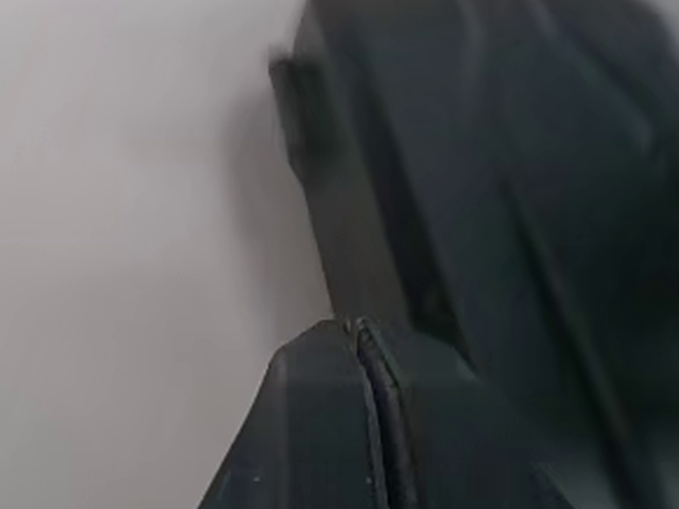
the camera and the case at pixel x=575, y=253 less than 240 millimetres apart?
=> Yes
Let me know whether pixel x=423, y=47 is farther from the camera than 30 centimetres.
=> No
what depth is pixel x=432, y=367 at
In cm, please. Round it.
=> Roughly 8 centimetres
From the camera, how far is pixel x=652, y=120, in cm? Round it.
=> Roughly 16 centimetres
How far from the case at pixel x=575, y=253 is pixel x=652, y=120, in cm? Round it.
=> Roughly 4 centimetres
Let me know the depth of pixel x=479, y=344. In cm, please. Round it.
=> Roughly 12 centimetres
